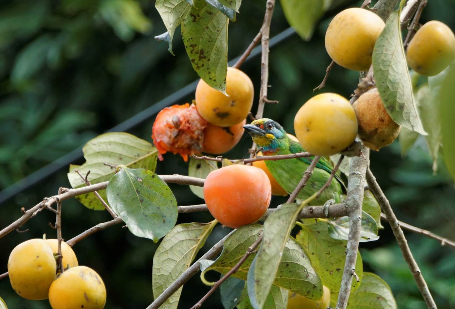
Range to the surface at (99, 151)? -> 113.0 cm
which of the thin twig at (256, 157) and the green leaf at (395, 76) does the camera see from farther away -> The thin twig
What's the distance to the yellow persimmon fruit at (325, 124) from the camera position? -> 77.3 cm
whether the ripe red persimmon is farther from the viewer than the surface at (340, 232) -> No
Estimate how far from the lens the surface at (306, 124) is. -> 78.4 cm
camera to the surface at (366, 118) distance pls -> 79.3 cm
